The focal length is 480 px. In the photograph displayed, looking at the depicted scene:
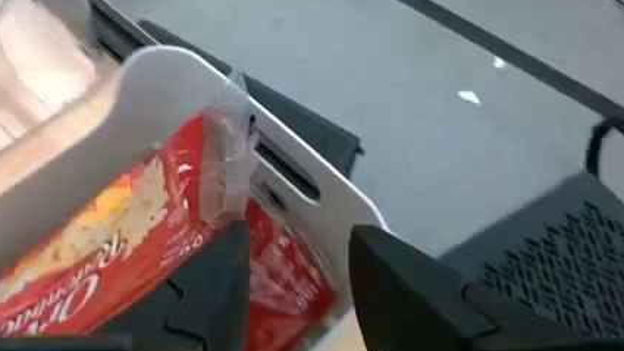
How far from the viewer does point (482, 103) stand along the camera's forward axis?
4.472 ft

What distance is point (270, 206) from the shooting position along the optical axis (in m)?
0.206

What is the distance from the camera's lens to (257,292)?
19.3 centimetres

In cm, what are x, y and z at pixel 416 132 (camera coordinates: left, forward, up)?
(-26.9, 129.6, 11.3)

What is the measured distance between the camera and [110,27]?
0.996 ft

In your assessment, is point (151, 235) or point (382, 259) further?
point (151, 235)

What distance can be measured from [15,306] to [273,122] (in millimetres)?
129

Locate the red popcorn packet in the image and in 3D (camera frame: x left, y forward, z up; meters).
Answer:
(132, 251), at (0.076, 0.194, -0.032)

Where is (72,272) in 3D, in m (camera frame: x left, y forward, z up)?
(0.101, 0.191, -0.041)

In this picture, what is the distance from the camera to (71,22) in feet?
1.042

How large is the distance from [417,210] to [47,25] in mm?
986

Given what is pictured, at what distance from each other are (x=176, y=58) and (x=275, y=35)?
1.305 m

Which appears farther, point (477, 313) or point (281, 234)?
point (281, 234)

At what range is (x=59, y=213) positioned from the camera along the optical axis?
0.219 metres

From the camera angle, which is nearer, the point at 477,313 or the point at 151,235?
the point at 477,313

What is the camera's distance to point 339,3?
5.040ft

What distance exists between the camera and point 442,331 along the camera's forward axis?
0.067 metres

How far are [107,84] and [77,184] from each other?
0.101 meters
